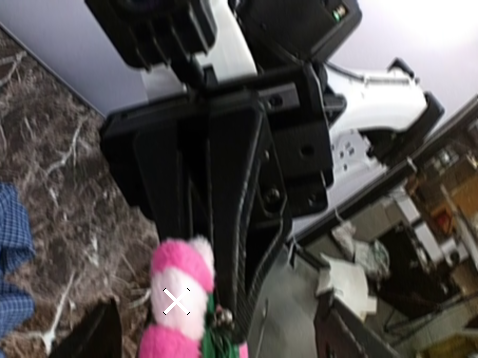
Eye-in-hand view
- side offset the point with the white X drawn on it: left by 8 millimetres
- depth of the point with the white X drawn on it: 70 millimetres
